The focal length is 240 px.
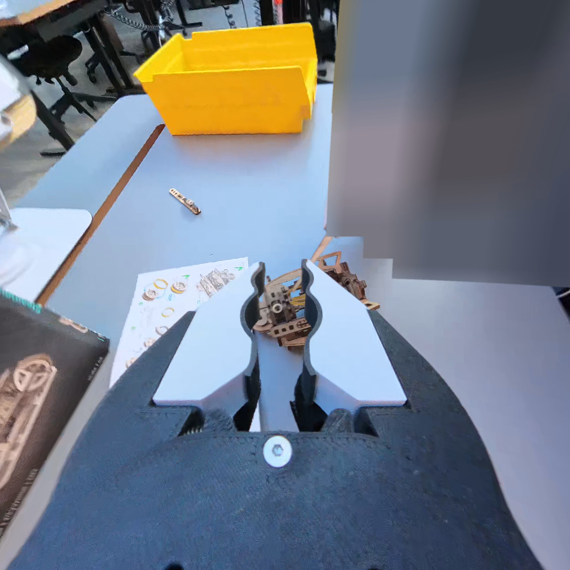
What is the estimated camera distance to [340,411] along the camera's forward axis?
0.060 metres

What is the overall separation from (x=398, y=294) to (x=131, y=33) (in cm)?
549.1

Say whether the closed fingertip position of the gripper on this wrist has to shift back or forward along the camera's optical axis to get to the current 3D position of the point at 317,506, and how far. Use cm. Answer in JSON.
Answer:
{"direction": "back", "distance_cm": 11.0}

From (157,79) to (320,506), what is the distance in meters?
0.564

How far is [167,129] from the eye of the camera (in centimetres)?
50.3

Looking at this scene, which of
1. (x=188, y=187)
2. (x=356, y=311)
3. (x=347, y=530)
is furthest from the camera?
(x=188, y=187)

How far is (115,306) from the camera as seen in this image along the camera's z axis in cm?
28.5

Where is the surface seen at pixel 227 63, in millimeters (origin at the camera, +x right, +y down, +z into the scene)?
(-126, -485, 523)

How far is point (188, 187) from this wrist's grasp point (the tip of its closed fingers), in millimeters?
327

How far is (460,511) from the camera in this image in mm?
42

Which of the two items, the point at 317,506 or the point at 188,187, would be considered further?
the point at 188,187

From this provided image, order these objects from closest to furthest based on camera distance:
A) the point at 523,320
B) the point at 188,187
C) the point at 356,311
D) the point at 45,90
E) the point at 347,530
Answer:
the point at 347,530, the point at 356,311, the point at 523,320, the point at 188,187, the point at 45,90

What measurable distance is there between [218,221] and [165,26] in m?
3.957

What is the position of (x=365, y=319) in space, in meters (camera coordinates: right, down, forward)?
(0.031, 0.013, 0.090)

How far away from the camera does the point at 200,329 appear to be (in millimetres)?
86

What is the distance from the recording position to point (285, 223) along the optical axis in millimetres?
338

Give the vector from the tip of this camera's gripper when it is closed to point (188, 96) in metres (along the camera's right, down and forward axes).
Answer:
(-0.168, -0.314, 0.264)

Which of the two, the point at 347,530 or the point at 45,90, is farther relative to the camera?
the point at 45,90

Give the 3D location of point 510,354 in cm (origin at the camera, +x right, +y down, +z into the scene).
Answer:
(21.4, 6.6, 22.7)

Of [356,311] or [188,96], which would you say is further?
[188,96]

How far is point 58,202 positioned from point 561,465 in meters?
0.686

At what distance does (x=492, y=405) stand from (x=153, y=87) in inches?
24.88

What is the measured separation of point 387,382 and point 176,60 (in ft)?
2.301

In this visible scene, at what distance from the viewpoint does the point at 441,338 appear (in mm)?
239

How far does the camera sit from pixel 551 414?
0.200 metres

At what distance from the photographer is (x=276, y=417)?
0.213 m

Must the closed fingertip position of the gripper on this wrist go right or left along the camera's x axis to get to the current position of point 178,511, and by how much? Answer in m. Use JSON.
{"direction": "left", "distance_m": 0.018}
